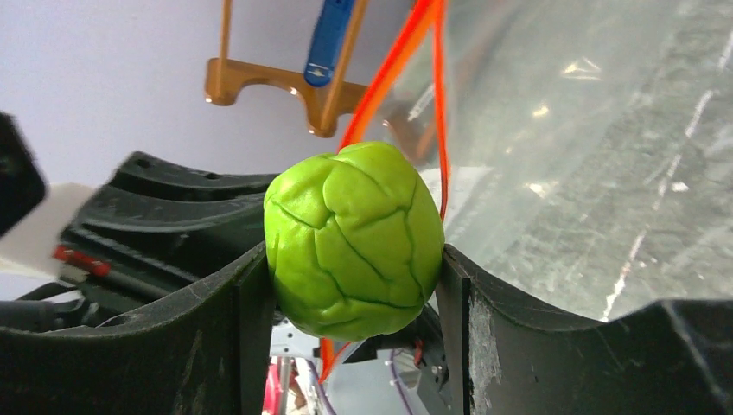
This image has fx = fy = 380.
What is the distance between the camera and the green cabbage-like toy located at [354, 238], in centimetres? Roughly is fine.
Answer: 11 cm
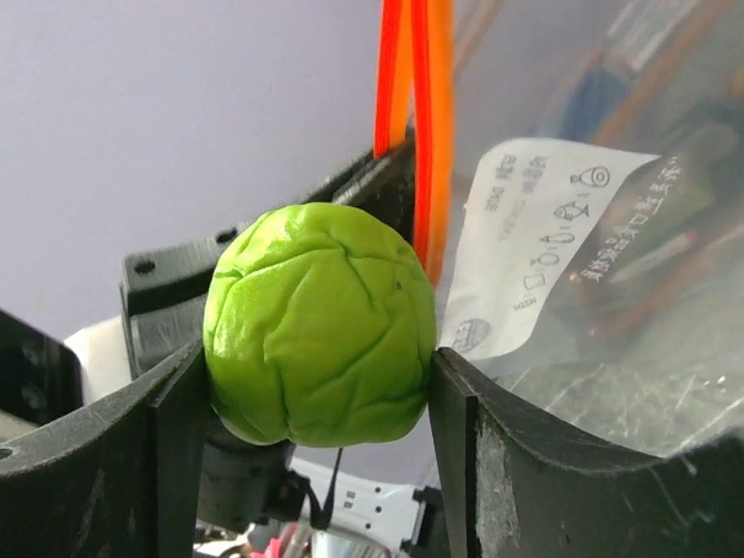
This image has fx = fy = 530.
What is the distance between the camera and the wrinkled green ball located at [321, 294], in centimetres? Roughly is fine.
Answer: 13 cm
